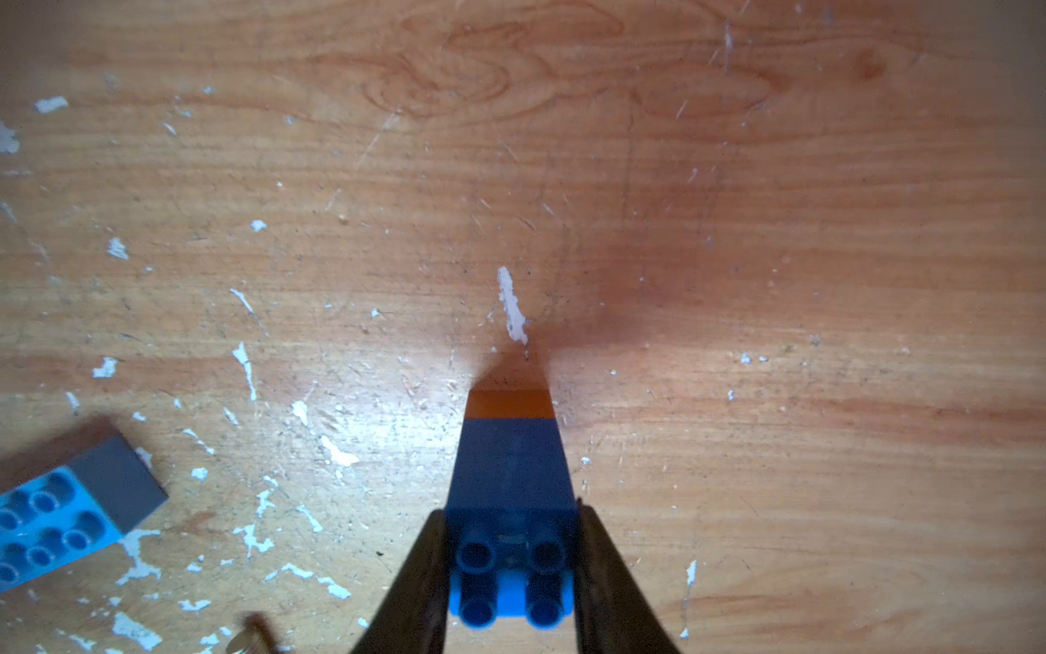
If this photo were printed and then turned round through a half circle, which side would the wide blue lego brick at [81, 505] be on, right or left?
right
With only leftward moves allowed in the camera's view, which of the dark blue lego brick at [510, 500] or the wide blue lego brick at [81, 505] should be moved to close the gap between them?
the dark blue lego brick
